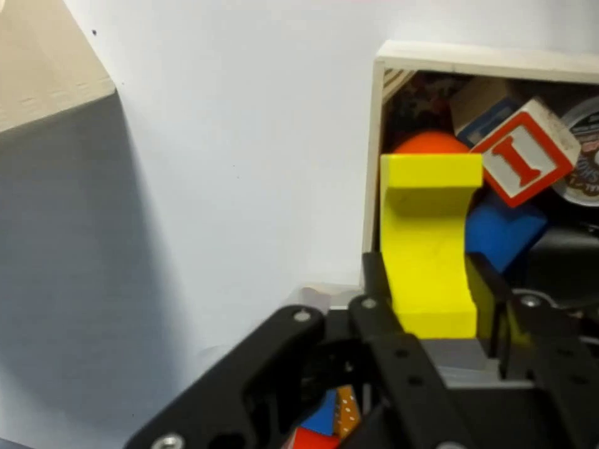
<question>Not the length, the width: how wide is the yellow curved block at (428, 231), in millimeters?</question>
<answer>31 mm</answer>
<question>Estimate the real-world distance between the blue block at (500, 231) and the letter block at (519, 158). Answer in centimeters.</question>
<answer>3.8 cm</answer>
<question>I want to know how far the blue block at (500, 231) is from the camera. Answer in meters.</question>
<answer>0.206 m</answer>
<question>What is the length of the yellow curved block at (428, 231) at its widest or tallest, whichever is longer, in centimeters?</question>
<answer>6.3 cm</answer>
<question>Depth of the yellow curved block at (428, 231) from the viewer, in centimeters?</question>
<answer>16.9 cm</answer>
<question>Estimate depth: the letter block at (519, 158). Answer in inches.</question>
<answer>7.2 in</answer>
